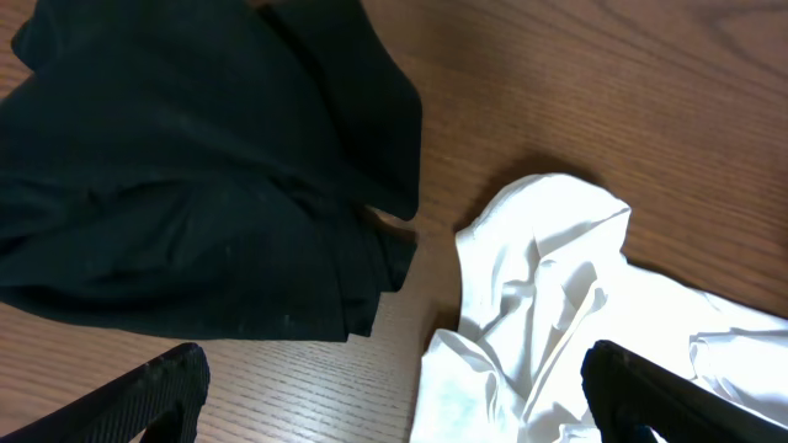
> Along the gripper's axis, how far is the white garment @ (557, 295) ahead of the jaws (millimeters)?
170mm.
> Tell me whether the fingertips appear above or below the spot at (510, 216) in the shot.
Below.
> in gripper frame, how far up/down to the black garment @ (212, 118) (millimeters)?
Up by 21mm.
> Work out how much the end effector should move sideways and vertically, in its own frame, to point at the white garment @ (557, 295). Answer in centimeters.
Right by 11.9cm; down by 10.6cm.
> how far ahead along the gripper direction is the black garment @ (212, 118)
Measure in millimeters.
178mm.
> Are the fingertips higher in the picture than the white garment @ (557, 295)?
No.
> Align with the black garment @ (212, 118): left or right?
Left.
